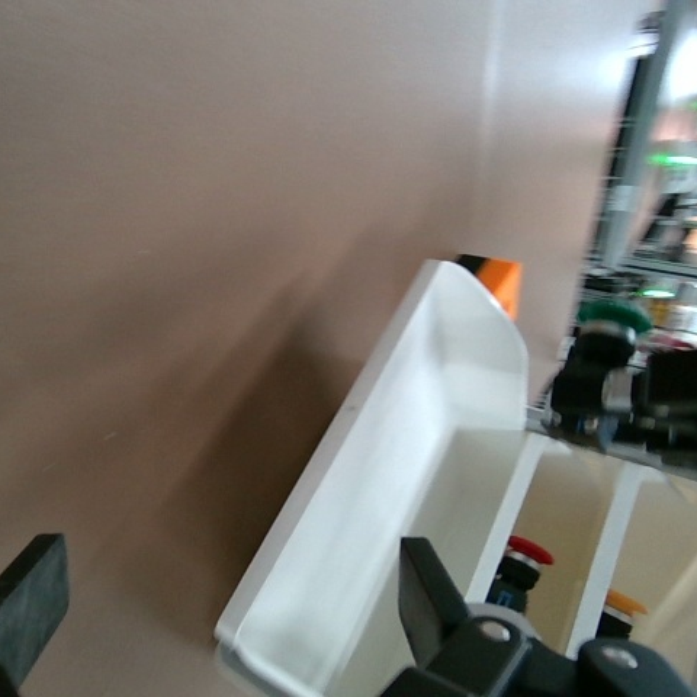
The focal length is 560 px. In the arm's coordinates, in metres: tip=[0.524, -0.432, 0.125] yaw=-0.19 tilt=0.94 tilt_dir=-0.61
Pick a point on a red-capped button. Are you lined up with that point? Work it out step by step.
Red-capped button: at (526, 552)
Going straight down, the gripper lands at: (4, 428)
Gap right in the image ~ 0.295 m
Gap up in the image ~ -0.200 m
Image right, in the arm's axes = (cos(yaw), sin(yaw)) = (cos(-0.19), sin(-0.19)) = (0.982, -0.189)
Image up, in the arm's axes = (-sin(yaw), cos(yaw)) = (0.189, 0.982)
Move = gap right * image right + gap up * image up = 0.295 * (0.982, -0.189) + (-0.200) * (0.189, 0.982) = (0.252, -0.252) m
Goal = tip + move = (0.524, -0.432) + (0.252, -0.252) = (0.776, -0.684) m
Length of the move = sqrt(0.252**2 + (-0.252)**2) = 0.356 m
Lined up (within 0.02 m)? 0.356 >= 0.02, so no
